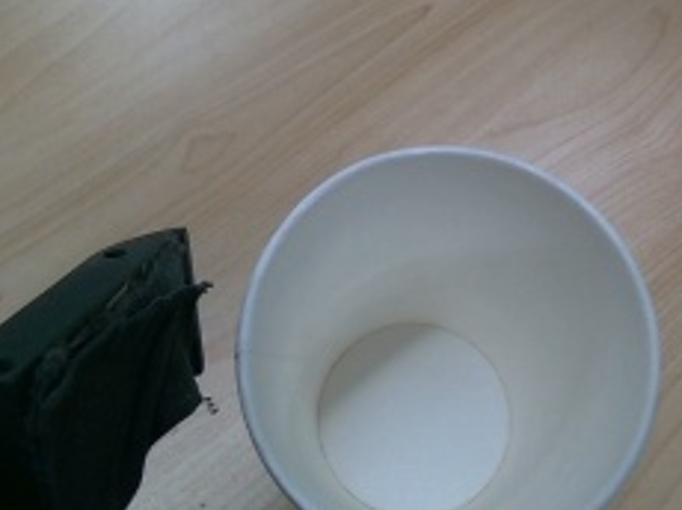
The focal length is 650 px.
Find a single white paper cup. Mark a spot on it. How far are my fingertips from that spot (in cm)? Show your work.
Where the fingertips would meet: at (485, 289), depth ≈ 11.4 cm
Single white paper cup: at (446, 348), depth ≈ 18.7 cm
Ahead = object depth − fingertip depth = 18.7 − 11.4 = 7.3 cm
Right of the fingertips ≈ -0.5 cm
Down from the fingertips ≈ 2.2 cm
Straight-line distance = √(ahead² + right² + down²) = √(7.3² + (-0.5)² + 2.2²) = 7.6 cm
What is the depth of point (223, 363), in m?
0.180
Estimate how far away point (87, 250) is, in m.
0.190
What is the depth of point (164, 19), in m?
0.230
